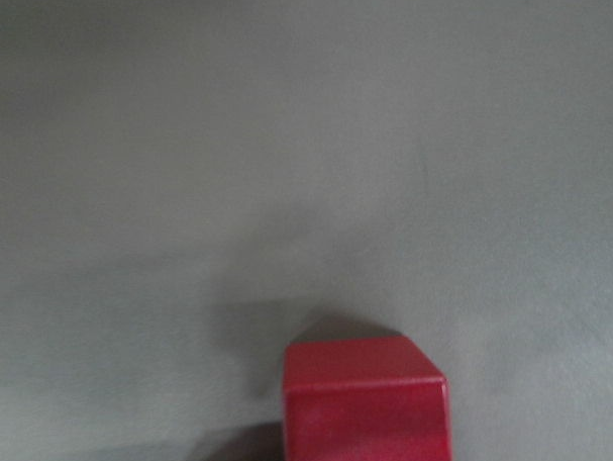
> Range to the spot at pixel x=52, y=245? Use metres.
0.187
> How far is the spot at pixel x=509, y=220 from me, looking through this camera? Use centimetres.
19.1
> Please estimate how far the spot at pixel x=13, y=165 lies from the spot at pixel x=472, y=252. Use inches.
7.3
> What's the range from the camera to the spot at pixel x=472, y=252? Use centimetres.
19.1
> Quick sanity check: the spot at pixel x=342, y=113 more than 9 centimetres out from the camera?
Yes.
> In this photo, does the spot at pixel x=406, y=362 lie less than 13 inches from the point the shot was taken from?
Yes.
